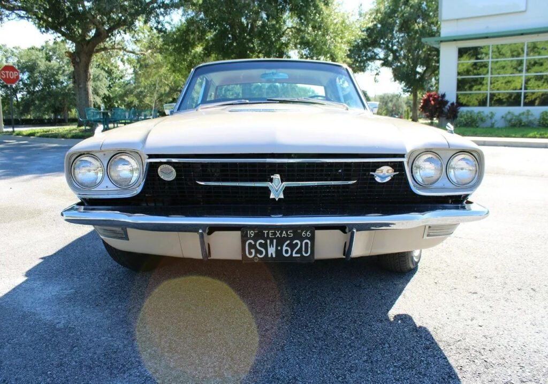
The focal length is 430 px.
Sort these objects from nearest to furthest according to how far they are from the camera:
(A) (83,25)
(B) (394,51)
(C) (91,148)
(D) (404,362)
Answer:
1. (D) (404,362)
2. (C) (91,148)
3. (A) (83,25)
4. (B) (394,51)

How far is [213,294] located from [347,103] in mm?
1858

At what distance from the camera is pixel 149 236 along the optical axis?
7.25ft

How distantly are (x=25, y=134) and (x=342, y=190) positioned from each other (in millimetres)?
17384

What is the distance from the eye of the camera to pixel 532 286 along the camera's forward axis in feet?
8.68

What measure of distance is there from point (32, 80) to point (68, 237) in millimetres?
48122

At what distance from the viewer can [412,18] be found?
2609 cm

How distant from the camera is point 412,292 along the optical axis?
257cm

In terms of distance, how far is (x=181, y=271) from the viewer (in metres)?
2.88

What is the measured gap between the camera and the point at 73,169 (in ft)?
7.48

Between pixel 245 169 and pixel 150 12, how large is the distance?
14017mm

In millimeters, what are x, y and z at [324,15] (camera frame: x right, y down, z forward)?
(1737, -6056, 14688)

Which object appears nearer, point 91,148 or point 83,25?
point 91,148

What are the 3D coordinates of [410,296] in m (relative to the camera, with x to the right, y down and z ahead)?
(0.80, 0.62, 2.52)

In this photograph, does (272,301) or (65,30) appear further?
(65,30)

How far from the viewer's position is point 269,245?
206cm

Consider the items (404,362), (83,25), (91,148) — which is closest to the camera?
(404,362)

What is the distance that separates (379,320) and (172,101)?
1727 inches

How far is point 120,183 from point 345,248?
1.22 m

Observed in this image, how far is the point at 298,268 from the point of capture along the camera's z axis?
2947 mm

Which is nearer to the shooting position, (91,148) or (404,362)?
(404,362)

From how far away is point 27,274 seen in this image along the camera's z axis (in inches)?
113

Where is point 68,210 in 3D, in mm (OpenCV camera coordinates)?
(-1064, 96, 2217)
